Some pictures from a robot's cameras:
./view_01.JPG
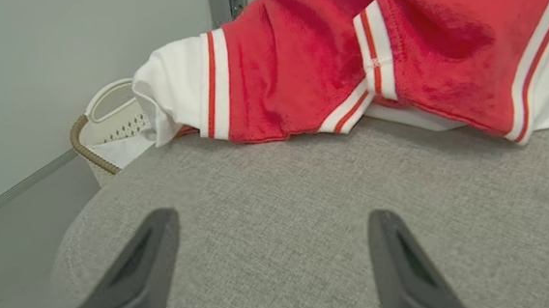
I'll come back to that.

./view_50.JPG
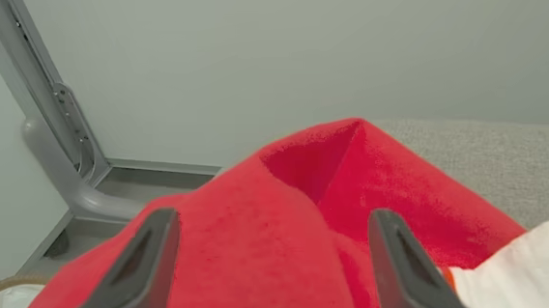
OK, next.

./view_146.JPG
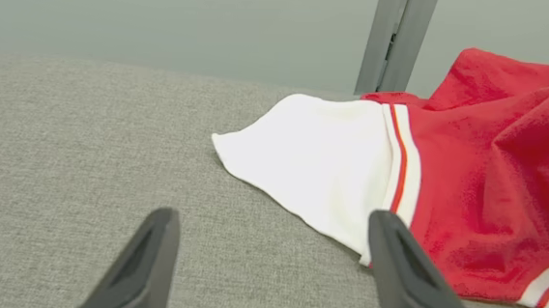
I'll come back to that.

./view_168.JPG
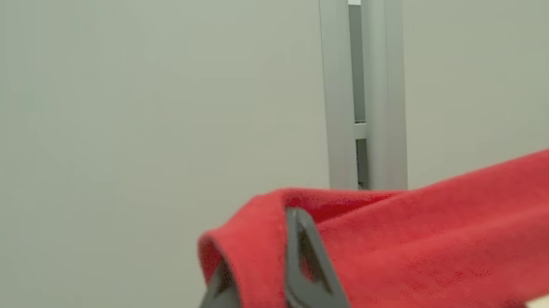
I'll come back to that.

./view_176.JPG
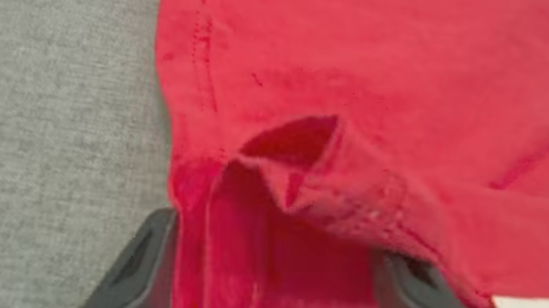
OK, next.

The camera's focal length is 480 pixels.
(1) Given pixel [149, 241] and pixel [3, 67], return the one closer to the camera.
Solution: pixel [149, 241]
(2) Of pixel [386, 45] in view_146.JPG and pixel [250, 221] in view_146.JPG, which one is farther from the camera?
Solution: pixel [386, 45] in view_146.JPG
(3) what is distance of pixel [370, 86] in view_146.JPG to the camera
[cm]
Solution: 70.5 cm
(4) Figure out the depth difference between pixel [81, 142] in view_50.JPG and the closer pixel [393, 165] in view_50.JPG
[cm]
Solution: 63.6 cm
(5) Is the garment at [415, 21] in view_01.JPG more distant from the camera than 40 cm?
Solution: no
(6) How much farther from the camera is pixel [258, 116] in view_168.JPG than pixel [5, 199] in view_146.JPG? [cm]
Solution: 21.1 cm
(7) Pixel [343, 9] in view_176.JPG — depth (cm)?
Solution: 18.2 cm
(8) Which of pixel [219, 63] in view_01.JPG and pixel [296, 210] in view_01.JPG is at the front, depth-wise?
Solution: pixel [296, 210] in view_01.JPG
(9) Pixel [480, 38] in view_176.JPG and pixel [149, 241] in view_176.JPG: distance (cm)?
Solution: 15.6 cm
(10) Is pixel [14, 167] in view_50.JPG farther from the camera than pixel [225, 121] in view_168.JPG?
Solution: yes
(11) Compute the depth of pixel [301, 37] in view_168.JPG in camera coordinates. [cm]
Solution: 44.8 cm
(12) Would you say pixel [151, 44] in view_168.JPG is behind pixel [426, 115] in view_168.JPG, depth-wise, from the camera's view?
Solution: no
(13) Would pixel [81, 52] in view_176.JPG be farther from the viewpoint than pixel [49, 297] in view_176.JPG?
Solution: yes
